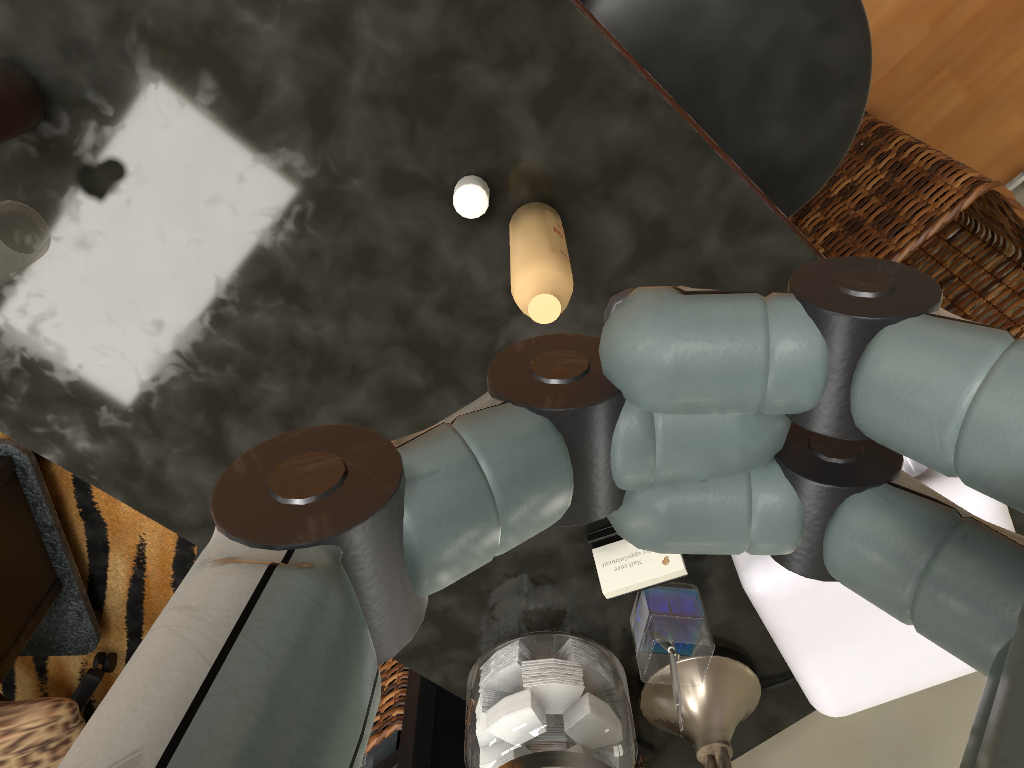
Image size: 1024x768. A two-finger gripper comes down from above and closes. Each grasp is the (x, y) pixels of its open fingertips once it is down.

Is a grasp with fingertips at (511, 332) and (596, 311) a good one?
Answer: No

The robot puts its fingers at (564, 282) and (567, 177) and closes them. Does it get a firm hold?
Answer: No

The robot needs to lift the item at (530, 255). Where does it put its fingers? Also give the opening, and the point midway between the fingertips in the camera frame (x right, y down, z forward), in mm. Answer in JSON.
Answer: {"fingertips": [[481, 296], [602, 268]], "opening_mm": 86, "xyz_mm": [20, -70, 551]}

